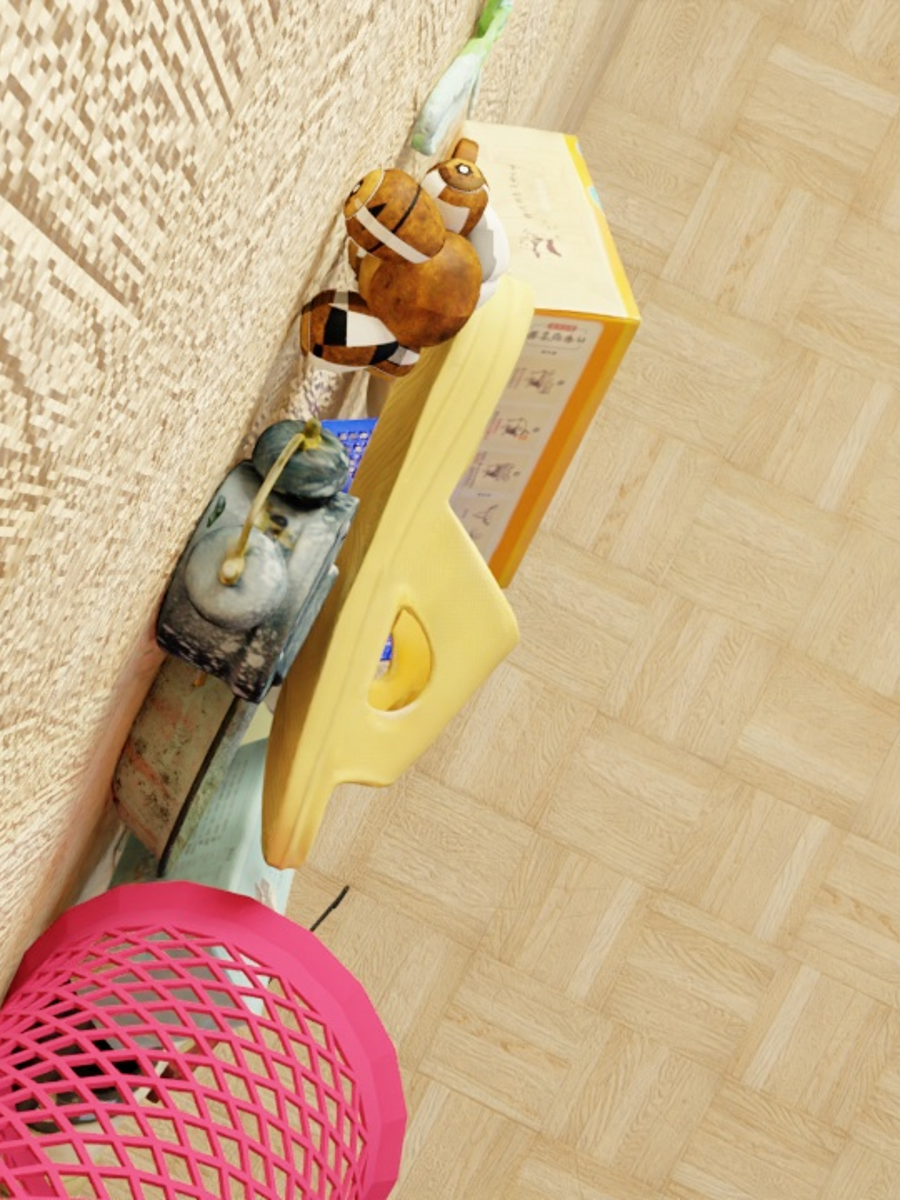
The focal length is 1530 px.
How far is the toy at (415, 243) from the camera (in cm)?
57.5
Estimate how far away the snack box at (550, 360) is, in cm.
79.1
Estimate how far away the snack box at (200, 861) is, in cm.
75.2
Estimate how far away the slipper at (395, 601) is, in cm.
64.2
